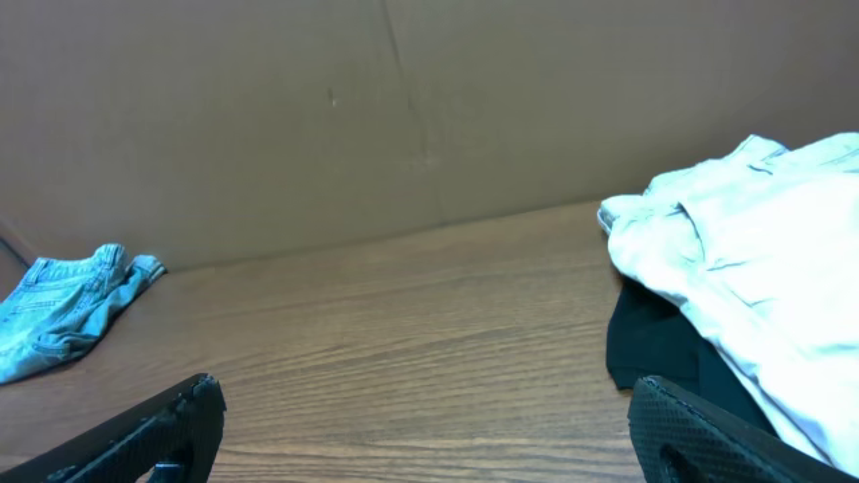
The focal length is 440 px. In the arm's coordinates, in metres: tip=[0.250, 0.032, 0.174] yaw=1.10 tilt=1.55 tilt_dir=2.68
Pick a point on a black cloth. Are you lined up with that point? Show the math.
Black cloth: at (658, 346)
Where the gripper would land, going straight down: below the picture
Gap right in the picture ≈ 0.128 m
Gap up in the picture ≈ 0.183 m
Picture right, in the arm's axes = (cos(yaw), sin(yaw)) = (cos(1.10), sin(1.10)) = (0.454, 0.891)
Picture up, in the arm's axes = (-sin(yaw), cos(yaw)) = (-0.891, 0.454)
Move = gap right × picture right + gap up × picture up = 0.128 × (0.454, 0.891) + 0.183 × (-0.891, 0.454) = (-0.105, 0.197) m
New position = tip + move = (0.250, 0.032) + (-0.105, 0.197) = (0.145, 0.229) m
Distance to move = √((-0.105)² + 0.197²) = 0.223 m
Lined up (within 0.02 m)? 0.223 ≥ 0.02, so no
